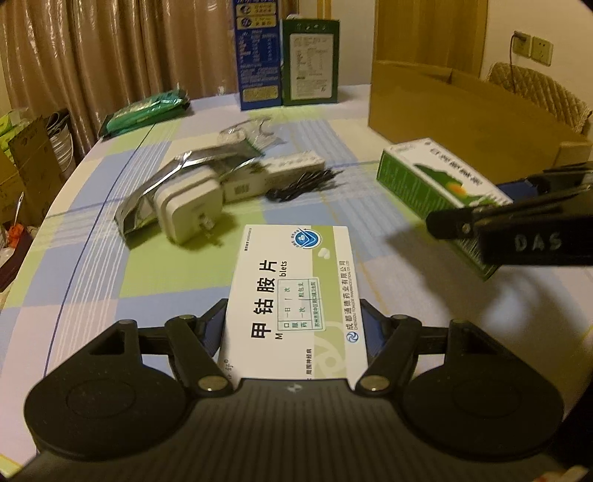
Is there a white tablet box in this image?
Answer:
yes
Can you tell me which is farther away, the spot at 296,81 or the spot at 355,178?
Answer:
the spot at 296,81
